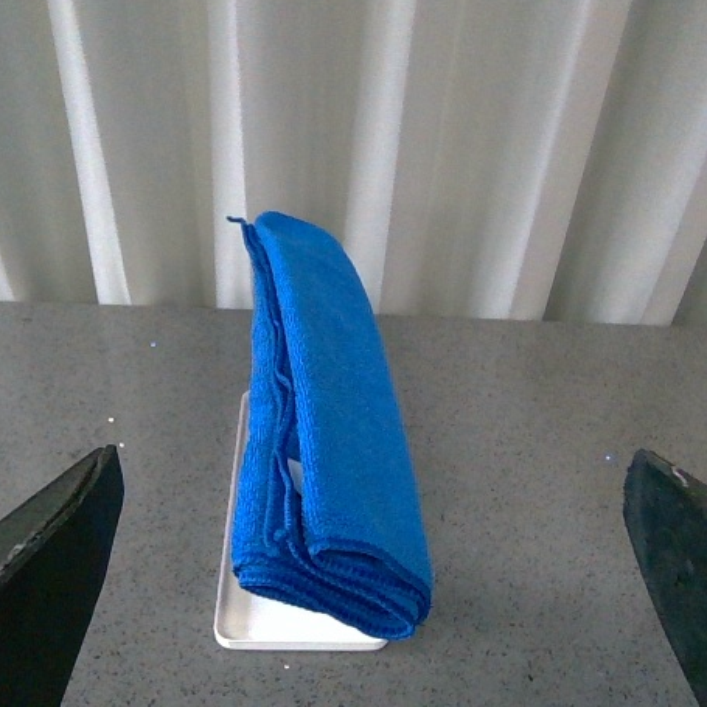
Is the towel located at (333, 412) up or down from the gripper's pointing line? down
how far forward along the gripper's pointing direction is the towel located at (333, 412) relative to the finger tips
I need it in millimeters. 192 millimeters
